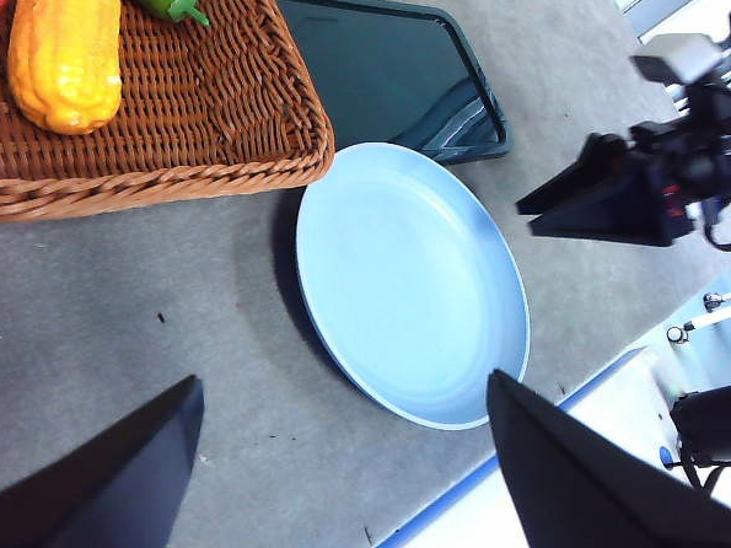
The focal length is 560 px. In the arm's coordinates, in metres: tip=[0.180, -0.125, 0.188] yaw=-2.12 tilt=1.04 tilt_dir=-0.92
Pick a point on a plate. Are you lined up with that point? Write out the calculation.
Plate: pixel (412, 284)
Where the gripper would land if lowered straight down: (143, 503)
Gap right in the image ≈ 0.157 m
Gap up in the image ≈ 0.156 m
Image right, in the arm's axes = (cos(yaw), sin(yaw)) = (cos(-2.12), sin(-2.12)) = (-0.522, -0.853)
Image up, in the arm's axes = (-sin(yaw), cos(yaw)) = (0.853, -0.522)
Move = gap right * image right + gap up * image up = 0.157 * (-0.522, -0.853) + 0.156 * (0.853, -0.522) = (0.051, -0.215) m
Target = tip + move = (0.180, -0.125) + (0.051, -0.215) = (0.231, -0.340) m
Distance to move = sqrt(0.051^2 + (-0.215)^2) = 0.221 m
Lined up (within 0.02 m)? 0.221 >= 0.02, so no
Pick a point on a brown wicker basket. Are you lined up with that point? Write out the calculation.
Brown wicker basket: pixel (203, 106)
Where the gripper would land if lowered straight down: (143, 503)
Gap right in the image ≈ -0.014 m (measured parallel to the ground, though from here the point appears right of the landing spot)
Gap up in the image ≈ 0.221 m
Image right, in the arm's axes = (cos(yaw), sin(yaw)) = (cos(-2.12), sin(-2.12)) = (-0.522, -0.853)
Image up, in the arm's axes = (-sin(yaw), cos(yaw)) = (0.853, -0.522)
Move = gap right * image right + gap up * image up = -0.014 * (-0.522, -0.853) + 0.221 * (0.853, -0.522) = (0.196, -0.103) m
Target = tip + move = (0.180, -0.125) + (0.196, -0.103) = (0.376, -0.228) m
Distance to move = sqrt(0.196^2 + (-0.103)^2) = 0.221 m
Lined up (within 0.02 m)? 0.221 >= 0.02, so no
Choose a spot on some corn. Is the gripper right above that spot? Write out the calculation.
Corn: pixel (65, 35)
Where the gripper would land if lowered straight down: (143, 503)
Gap right in the image ≈ -0.089 m
Gap up in the image ≈ 0.178 m
Image right, in the arm's axes = (cos(yaw), sin(yaw)) = (cos(-2.12), sin(-2.12)) = (-0.522, -0.853)
Image up, in the arm's axes = (-sin(yaw), cos(yaw)) = (0.853, -0.522)
Move = gap right * image right + gap up * image up = -0.089 * (-0.522, -0.853) + 0.178 * (0.853, -0.522) = (0.198, -0.017) m
Target = tip + move = (0.180, -0.125) + (0.198, -0.017) = (0.378, -0.142) m
Distance to move = sqrt(0.198^2 + (-0.017)^2) = 0.199 m
Lined up (within 0.02 m)? 0.199 >= 0.02, so no
